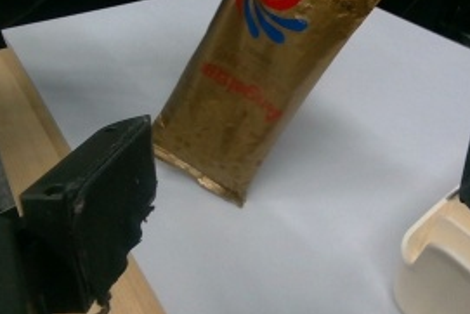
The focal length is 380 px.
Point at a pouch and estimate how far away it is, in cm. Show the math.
Position in the image: (264, 73)
Endpoints: (208, 28), (306, 94)
Span in the image = √((306 − 208)² + (94 − 28)²) = 118 px
Physical span ≈ 8.2 cm
Depth = focal length × physical span ÷ span in the image = 380 × 8.2 ÷ 118 = 26.4 cm
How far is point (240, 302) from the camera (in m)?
0.242
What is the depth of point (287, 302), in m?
0.243
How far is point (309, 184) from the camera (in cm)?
32.2
